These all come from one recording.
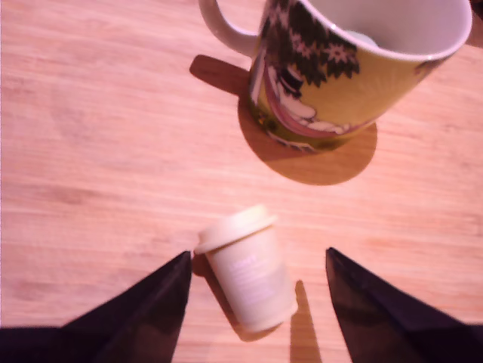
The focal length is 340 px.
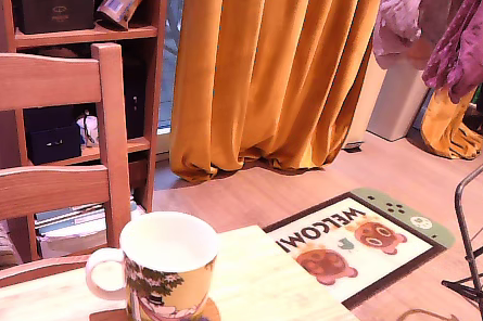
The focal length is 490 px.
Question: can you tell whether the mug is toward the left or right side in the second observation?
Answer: Left.

